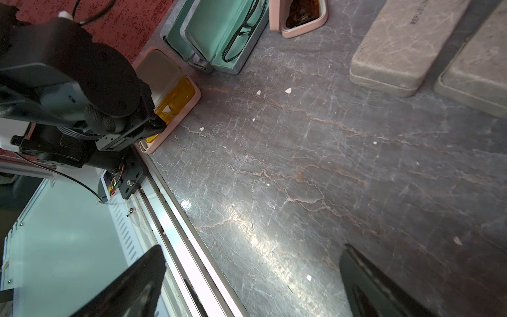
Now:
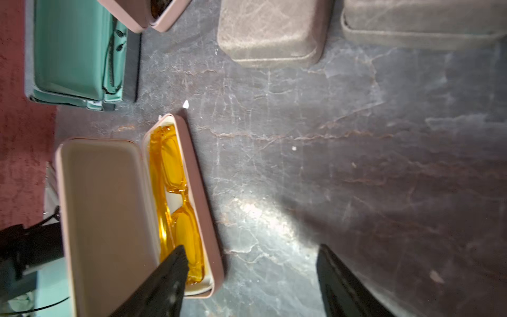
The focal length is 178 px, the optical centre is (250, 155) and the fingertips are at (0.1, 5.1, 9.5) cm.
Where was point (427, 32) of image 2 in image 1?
[490, 100]
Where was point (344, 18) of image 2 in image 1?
[441, 77]
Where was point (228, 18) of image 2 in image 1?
[366, 49]
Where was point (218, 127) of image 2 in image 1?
[314, 113]
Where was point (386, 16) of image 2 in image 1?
[471, 84]
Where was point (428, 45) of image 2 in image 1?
[486, 109]
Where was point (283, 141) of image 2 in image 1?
[368, 136]
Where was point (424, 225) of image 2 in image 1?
[457, 209]
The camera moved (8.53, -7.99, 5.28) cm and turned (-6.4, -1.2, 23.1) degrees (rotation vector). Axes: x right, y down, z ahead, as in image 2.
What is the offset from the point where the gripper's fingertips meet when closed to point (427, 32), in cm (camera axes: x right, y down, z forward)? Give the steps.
Same point in image 1: (490, 100)
Lens distortion: small
Without the rotation = (490, 100) rotated by (6.4, 1.2, -23.1) degrees = (470, -26)
Shift in y = -26 − 32 = -58 px
Pixels from centre = -26 − 155 = -181 px
Depth = (focal length × move down − pixels from centre × move ahead) / shift = (178 × (-7.99) − (-181) × 5.28) / (-58) = (-1422.22 − (-955.68)) / (-58) = -466.54 / (-58) = 8.0 cm
Right of the camera ≈ 8.0 cm
Down from the camera ≈ -5.2 cm
From the fingertips = (right, down, depth) − fingertips = (8.0, -5.2, 8.0) − (0.1, 5.1, 9.5) = (7.9, -10.3, -1.5) cm
Between the fingers? no
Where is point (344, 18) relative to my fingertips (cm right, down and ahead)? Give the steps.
Same point in image 1: (441, 77)
Lens distortion: small
Without the rotation = (441, 77) rotated by (6.4, 1.2, -23.1) degrees = (410, -29)
Shift in x = 410 − 344 = 66 px
Pixels from centre = 410 − 250 = 160 px
Depth = (focal length × move right − pixels from centre × move ahead) / shift = (178 × 8.53 − 160 × 5.28) / 66 = (1518.34 − 844.8) / 66 = 673.54 / 66 = 10.2 cm
Right of the camera ≈ 5.5 cm
Down from the camera ≈ -7.4 cm
From the fingertips = (right, down, depth) − fingertips = (5.5, -7.4, 10.2) − (0.1, 5.1, 9.5) = (5.4, -12.5, 0.7) cm
Between the fingers? no
